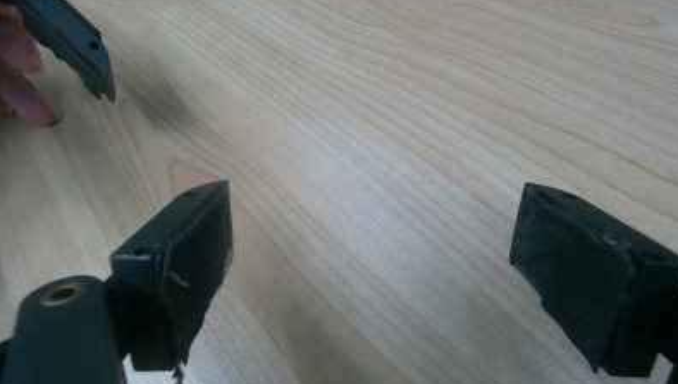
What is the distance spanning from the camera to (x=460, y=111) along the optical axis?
0.532 ft

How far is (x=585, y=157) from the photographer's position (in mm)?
142

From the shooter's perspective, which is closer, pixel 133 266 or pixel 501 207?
pixel 133 266

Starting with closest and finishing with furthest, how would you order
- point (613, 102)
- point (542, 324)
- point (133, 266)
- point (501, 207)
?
point (133, 266)
point (542, 324)
point (501, 207)
point (613, 102)

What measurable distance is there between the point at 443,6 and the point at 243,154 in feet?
0.472

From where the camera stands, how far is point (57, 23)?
0.418 feet

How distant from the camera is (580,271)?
0.073m

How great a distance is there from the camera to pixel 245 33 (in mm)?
215

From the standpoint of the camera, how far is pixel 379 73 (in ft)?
0.597

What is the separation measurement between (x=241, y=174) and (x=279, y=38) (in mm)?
96

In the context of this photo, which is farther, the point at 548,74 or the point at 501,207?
the point at 548,74

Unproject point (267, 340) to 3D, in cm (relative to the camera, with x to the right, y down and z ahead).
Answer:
(-2.2, 4.5, 11.4)

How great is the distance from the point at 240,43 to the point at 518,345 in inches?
7.69

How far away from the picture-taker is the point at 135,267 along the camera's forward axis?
0.201ft

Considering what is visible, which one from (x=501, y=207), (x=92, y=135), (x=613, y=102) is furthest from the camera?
(x=92, y=135)

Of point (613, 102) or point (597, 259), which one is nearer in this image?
point (597, 259)

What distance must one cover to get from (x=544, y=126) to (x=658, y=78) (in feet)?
0.196

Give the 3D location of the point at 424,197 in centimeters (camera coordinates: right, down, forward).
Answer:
(3.1, 0.2, 13.8)

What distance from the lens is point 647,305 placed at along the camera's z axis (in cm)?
6.3

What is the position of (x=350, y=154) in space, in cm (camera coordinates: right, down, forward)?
(0.5, -1.6, 15.4)

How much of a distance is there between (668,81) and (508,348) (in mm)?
141

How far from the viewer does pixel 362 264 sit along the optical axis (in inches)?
4.94

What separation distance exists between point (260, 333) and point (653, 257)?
0.099m
